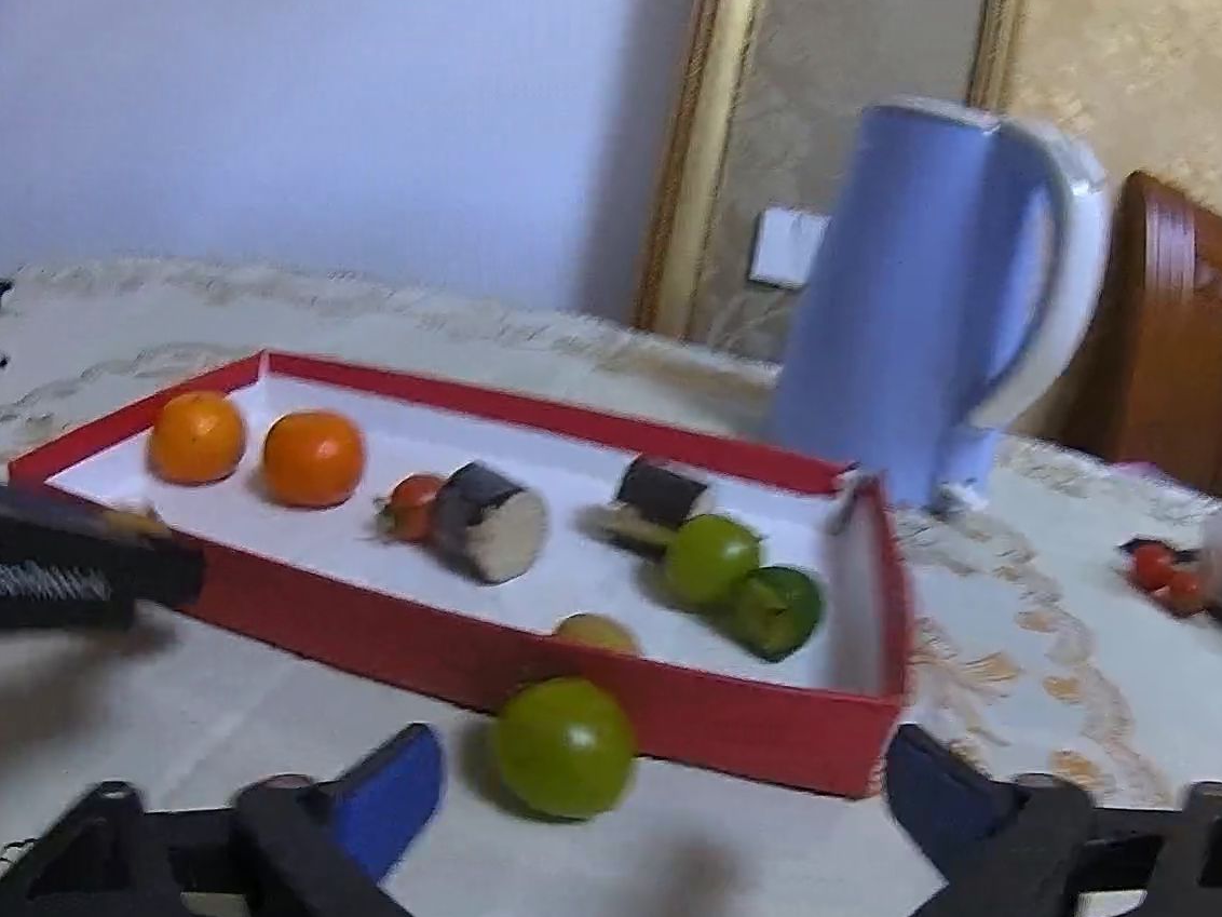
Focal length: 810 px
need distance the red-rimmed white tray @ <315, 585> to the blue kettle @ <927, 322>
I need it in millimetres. 347 mm.
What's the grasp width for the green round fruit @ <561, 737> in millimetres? 34 mm.
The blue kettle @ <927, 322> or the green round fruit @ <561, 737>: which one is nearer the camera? The green round fruit.
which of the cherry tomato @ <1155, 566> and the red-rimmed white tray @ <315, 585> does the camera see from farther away The cherry tomato.
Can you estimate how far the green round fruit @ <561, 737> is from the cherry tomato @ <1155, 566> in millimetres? 383 mm.
